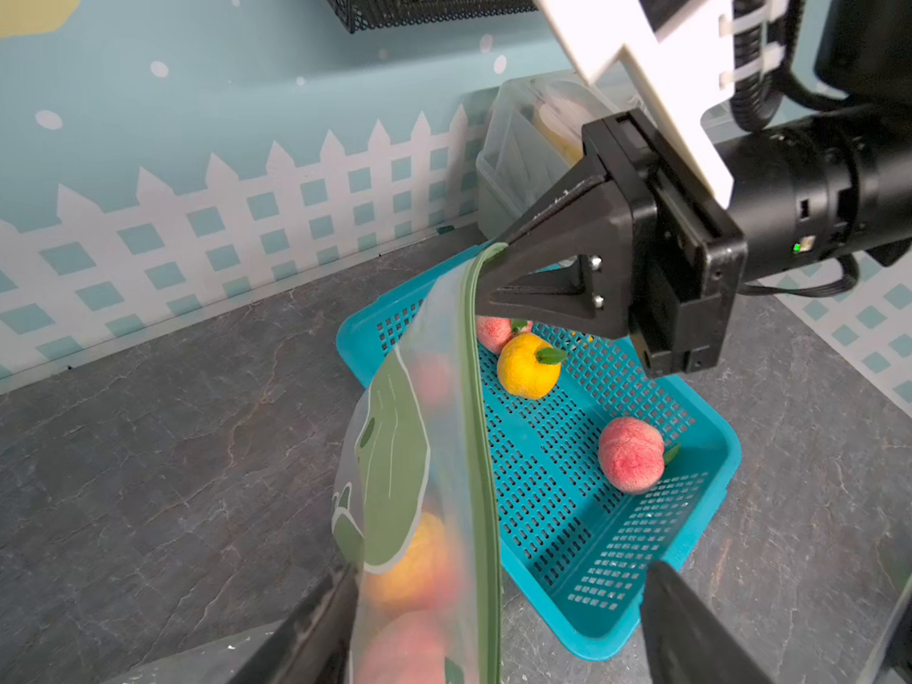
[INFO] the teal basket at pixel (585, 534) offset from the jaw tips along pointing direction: 252 millimeters
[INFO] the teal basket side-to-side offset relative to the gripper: right 94 millimeters
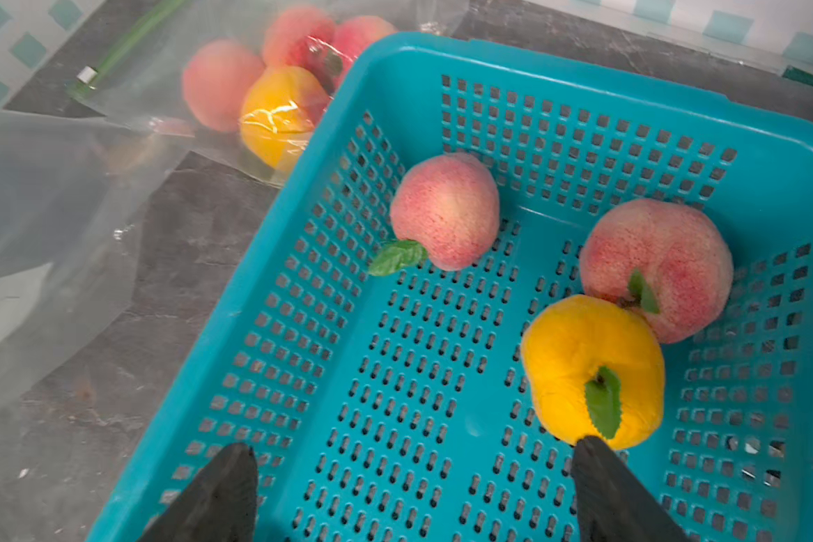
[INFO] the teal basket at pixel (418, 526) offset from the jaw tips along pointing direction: 107 millimeters
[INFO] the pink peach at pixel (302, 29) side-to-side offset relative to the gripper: left 91 millimeters
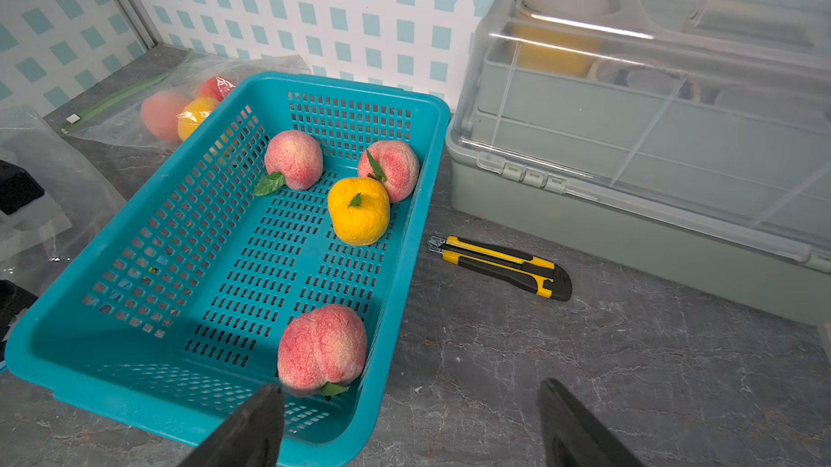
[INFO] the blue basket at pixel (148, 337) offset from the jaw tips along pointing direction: 154 millimeters
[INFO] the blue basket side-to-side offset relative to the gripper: left 248 millimeters
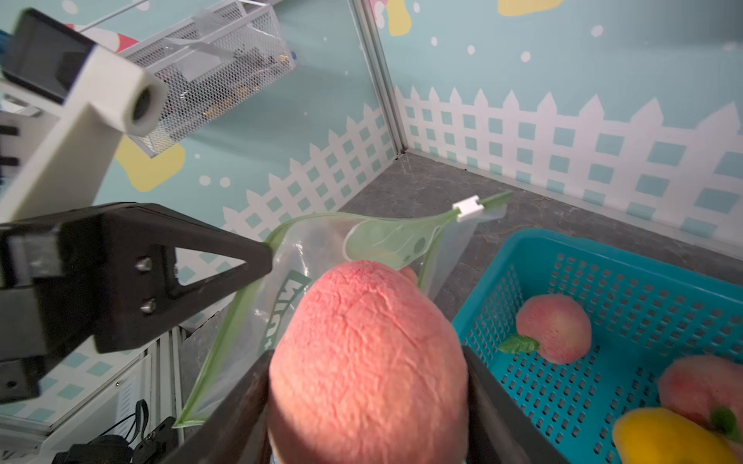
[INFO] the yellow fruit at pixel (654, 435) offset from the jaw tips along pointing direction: 58 millimeters
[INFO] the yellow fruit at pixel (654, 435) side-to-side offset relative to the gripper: right 235 millimeters
